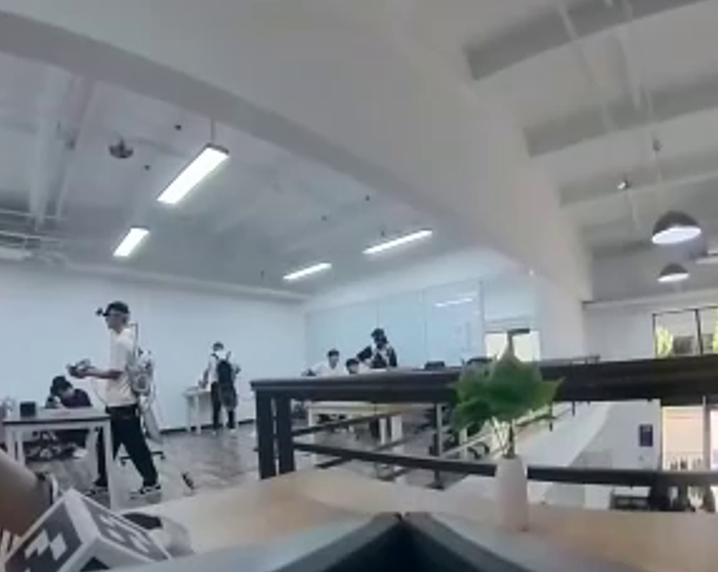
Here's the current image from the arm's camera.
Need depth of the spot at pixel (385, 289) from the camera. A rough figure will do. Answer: 602 cm.
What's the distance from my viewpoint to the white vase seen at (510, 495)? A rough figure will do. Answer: 50 cm.
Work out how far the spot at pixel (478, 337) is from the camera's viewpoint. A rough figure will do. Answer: 547 cm.
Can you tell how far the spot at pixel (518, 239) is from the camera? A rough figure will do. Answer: 365 cm.
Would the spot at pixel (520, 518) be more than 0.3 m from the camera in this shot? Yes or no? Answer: Yes.
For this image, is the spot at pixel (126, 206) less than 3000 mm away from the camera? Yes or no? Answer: No.
